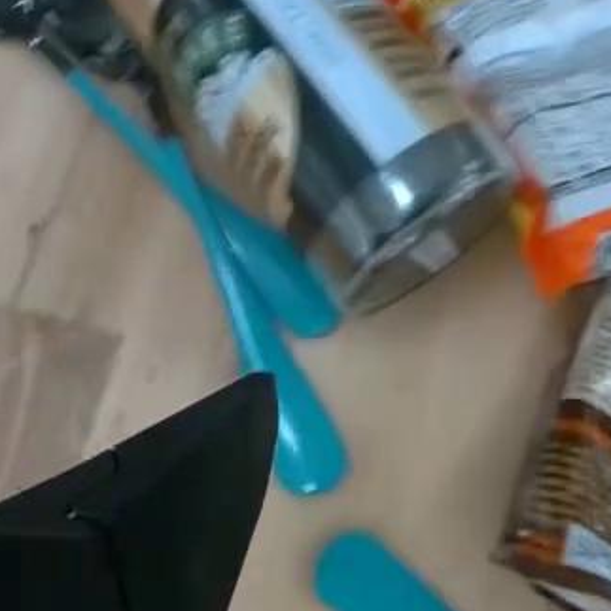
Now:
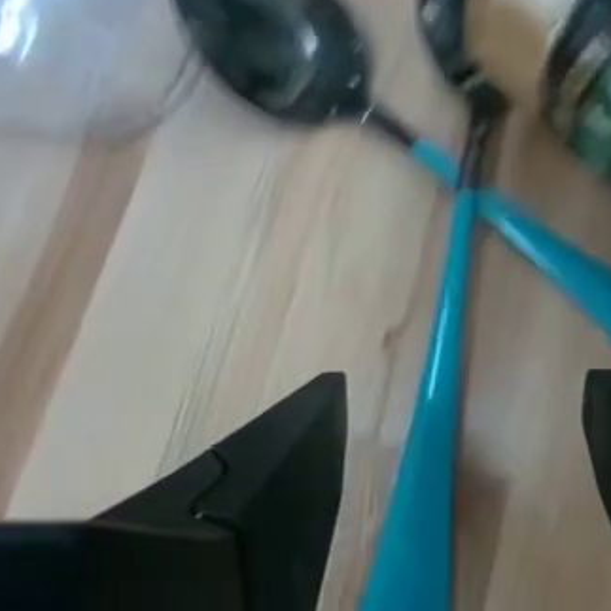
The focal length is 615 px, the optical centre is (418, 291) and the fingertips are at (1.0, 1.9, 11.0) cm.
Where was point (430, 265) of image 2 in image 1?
[75, 174]
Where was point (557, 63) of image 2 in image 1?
[158, 24]
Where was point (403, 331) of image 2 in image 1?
[47, 226]
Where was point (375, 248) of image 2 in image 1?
[29, 156]
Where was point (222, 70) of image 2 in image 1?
out of view
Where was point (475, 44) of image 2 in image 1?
out of view
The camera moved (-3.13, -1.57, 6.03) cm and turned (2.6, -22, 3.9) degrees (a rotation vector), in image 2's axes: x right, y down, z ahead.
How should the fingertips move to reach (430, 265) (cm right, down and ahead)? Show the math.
Same point in image 1: (75, 174)
Lens distortion: small
Without the rotation = (75, 174) rotated by (-2.6, 22, -3.9) degrees = (337, 228)
Parallax in x = 337 - 430 = -93 px
Pixels from centre = 337 - 418 = -81 px
Depth = (focal length * move right - pixels from centre * move ahead) / parallax = (615 * (-3.13) - (-81) * 6.03) / (-93) = (-1924.95 - (-488.43)) / (-93) = -1436.52 / (-93) = 15.4 cm
Right of the camera = (x - centre x) * depth / focal length = (430 - 418) * 15.4 / 615 = 0.3 cm
Down from the camera = (y - centre y) * depth / focal length = (265 - 291) * 15.4 / 615 = -0.7 cm
Offset = (right, down, depth) - fingertips = (0.3, -0.7, 15.4) - (1.0, 1.9, 11.0) = (-0.7, -2.6, 4.4) cm
Would closing now pinch that exact spot? no
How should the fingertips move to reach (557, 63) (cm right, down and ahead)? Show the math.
Same point in image 1: (158, 24)
Lens distortion: small
Without the rotation = (158, 24) rotated by (-2.6, 22, -3.9) degrees = (396, 86)
Parallax in x = 396 - 557 = -161 px
Pixels from centre = 396 - 418 = -22 px
Depth = (focal length * move right - pixels from centre * move ahead) / parallax = (615 * (-3.13) - (-22) * 6.03) / (-161) = (-1924.95 - (-132.66)) / (-161) = -1792.29 / (-161) = 11.1 cm
Right of the camera = (x - centre x) * depth / focal length = (557 - 418) * 11.1 / 615 = 2.5 cm
Down from the camera = (y - centre y) * depth / focal length = (63 - 291) * 11.1 / 615 = -4.1 cm
Offset = (right, down, depth) - fingertips = (2.5, -4.1, 11.1) - (1.0, 1.9, 11.0) = (1.5, -6.0, 0.1) cm
Would closing now pinch that exact spot? no
